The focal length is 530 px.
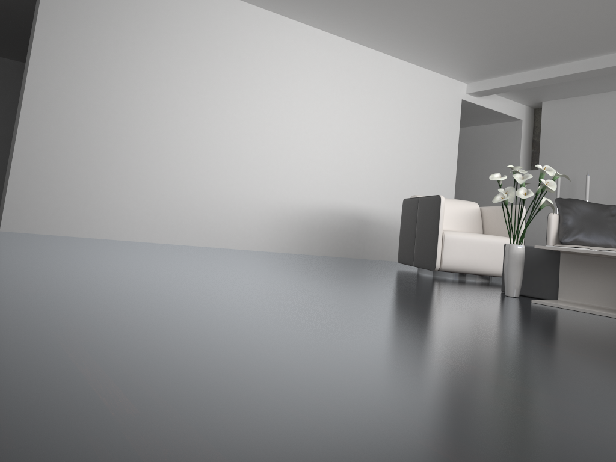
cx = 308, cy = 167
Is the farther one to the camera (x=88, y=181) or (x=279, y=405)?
(x=88, y=181)

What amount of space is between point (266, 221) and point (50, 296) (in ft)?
13.0

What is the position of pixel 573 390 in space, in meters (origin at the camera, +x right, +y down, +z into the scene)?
(0.54, 0.45, 1.07)

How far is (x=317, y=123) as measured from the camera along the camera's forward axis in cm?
587

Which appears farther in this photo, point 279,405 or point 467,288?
point 467,288

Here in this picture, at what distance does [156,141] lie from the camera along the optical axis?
4842 millimetres

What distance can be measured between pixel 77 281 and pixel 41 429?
1.32 m

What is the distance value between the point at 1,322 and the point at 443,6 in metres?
4.74

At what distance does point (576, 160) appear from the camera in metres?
7.25

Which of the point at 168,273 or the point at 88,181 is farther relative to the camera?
the point at 88,181

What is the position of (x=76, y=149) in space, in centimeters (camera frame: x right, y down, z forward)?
(-195, -15, 445)

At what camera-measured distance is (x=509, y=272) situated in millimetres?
3160

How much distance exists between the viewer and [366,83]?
630cm

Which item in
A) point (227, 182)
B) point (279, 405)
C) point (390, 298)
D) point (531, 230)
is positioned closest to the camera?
point (279, 405)

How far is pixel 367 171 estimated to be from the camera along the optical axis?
20.5 ft

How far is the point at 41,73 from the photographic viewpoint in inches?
170

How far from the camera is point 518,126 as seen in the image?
808 centimetres

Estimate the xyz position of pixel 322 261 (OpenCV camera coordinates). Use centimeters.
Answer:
(13, 85, 479)

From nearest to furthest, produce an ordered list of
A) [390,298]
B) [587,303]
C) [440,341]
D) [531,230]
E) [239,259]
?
[440,341] < [390,298] < [587,303] < [239,259] < [531,230]

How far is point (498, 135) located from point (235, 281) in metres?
6.91

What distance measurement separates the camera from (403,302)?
2.26m

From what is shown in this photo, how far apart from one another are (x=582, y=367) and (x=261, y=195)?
169 inches

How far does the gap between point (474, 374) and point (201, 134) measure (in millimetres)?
4274
